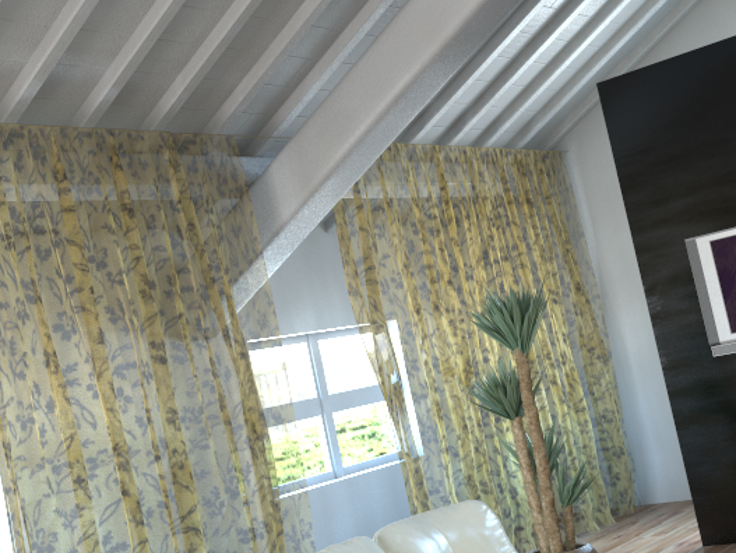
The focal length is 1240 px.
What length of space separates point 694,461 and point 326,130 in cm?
269

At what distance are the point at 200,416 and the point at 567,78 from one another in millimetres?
4423

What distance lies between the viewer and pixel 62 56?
16.9ft

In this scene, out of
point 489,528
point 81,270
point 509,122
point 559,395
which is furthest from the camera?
point 559,395

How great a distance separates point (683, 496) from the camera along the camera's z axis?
857 centimetres

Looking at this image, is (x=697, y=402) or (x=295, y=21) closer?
(x=295, y=21)

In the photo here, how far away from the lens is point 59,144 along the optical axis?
10.2 m

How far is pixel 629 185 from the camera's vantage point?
687 cm

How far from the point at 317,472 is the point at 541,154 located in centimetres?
866

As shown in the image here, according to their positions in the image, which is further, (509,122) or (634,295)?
(634,295)

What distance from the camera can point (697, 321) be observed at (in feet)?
21.9

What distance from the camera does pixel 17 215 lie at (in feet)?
33.2

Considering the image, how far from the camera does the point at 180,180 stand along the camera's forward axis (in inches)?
623

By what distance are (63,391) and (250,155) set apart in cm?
801

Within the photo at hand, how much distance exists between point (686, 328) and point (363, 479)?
7.45 feet

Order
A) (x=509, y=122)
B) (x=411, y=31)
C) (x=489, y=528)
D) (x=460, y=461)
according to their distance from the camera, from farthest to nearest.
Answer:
(x=460, y=461), (x=509, y=122), (x=411, y=31), (x=489, y=528)

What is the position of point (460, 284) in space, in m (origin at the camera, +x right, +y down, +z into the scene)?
(1.06, 0.09, 14.22)

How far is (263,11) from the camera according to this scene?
5.70 m

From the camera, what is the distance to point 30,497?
9.46m

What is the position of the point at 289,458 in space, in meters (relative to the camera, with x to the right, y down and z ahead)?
(-0.68, 1.59, 10.82)

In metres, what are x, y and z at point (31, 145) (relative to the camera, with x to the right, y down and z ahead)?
(-2.80, -1.09, 10.26)

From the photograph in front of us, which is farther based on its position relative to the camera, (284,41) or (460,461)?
(460,461)

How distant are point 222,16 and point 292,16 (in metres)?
0.43
